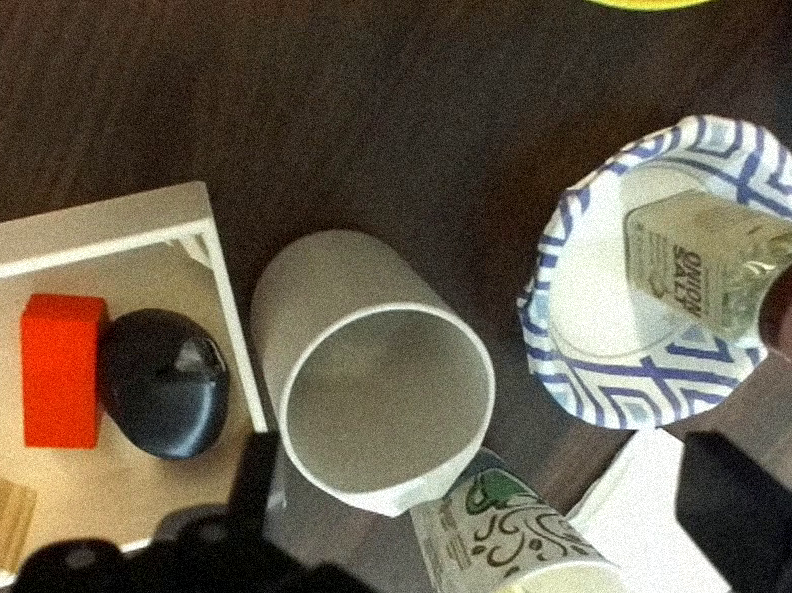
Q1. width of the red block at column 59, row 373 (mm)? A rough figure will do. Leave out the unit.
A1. 29

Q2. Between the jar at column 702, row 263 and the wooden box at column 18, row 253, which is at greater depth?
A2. jar

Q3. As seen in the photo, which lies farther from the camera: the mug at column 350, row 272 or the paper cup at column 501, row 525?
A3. paper cup

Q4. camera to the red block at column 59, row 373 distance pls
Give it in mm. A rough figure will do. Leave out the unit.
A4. 293

